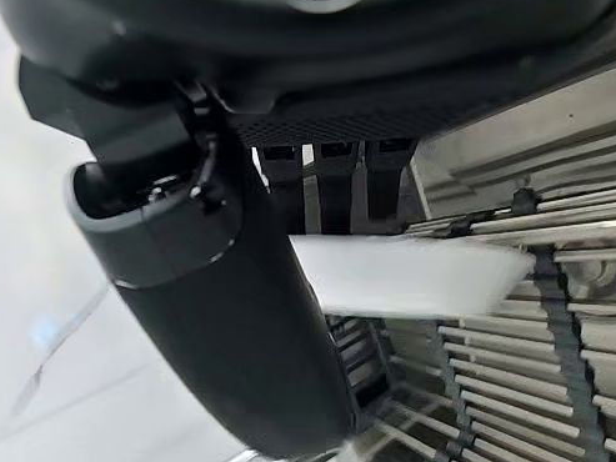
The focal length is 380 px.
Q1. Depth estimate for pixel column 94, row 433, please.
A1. 411mm.

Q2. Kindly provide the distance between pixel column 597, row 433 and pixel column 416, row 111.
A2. 275mm.

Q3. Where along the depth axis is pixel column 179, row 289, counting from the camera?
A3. 61mm.

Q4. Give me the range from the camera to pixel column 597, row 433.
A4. 237mm.

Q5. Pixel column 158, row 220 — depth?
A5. 55mm.

